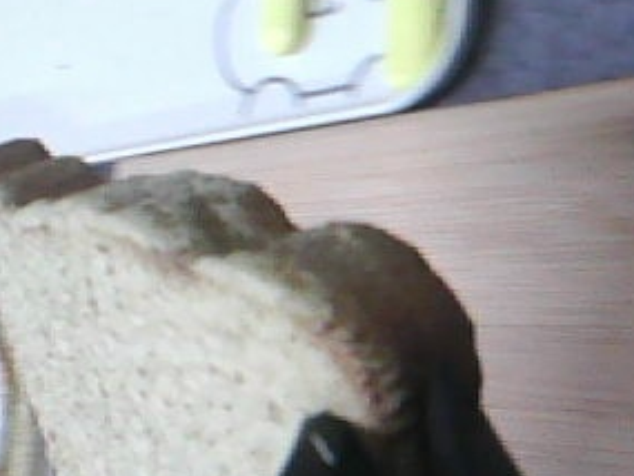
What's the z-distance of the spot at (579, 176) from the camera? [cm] 28.1 cm
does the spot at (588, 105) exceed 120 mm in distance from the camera yes
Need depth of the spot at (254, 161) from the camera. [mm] 373 mm
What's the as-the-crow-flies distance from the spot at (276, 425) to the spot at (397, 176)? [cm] 21.1 cm
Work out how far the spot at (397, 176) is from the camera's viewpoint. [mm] 327 mm
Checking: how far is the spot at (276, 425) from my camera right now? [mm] 121 mm
